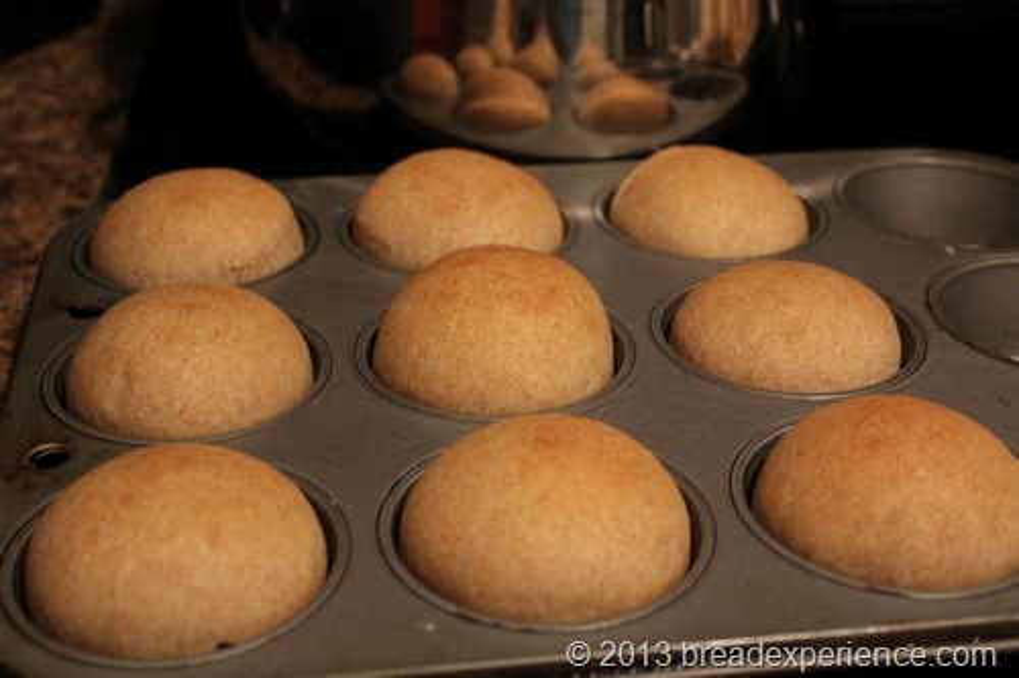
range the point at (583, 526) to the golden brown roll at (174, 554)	9 cm
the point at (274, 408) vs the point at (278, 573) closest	the point at (278, 573)
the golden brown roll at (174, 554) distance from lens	45 cm
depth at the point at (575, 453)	48 cm
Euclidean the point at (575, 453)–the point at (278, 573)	7 cm
